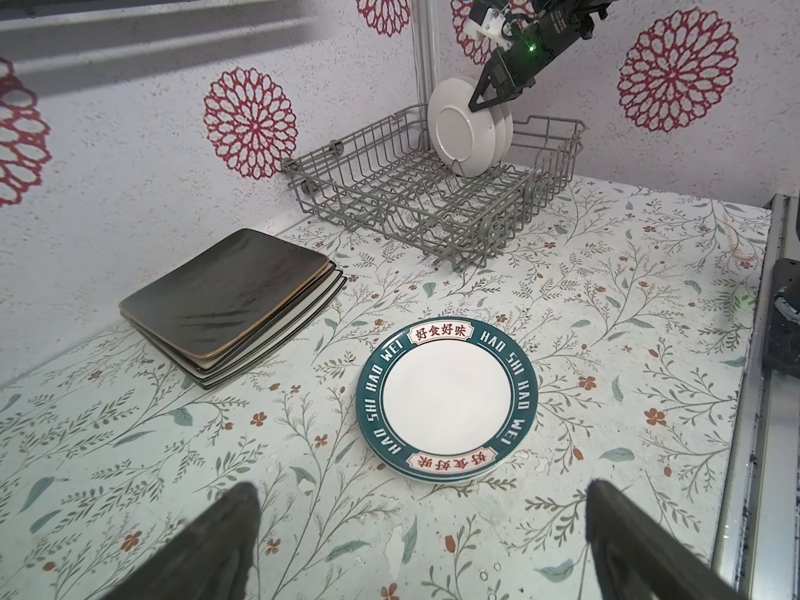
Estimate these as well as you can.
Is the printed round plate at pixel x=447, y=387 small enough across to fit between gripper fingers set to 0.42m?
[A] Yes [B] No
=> A
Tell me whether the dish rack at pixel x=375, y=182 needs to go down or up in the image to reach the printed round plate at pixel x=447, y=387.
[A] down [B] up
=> A
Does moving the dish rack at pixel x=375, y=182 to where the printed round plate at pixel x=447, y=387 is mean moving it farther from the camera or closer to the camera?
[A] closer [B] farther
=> A
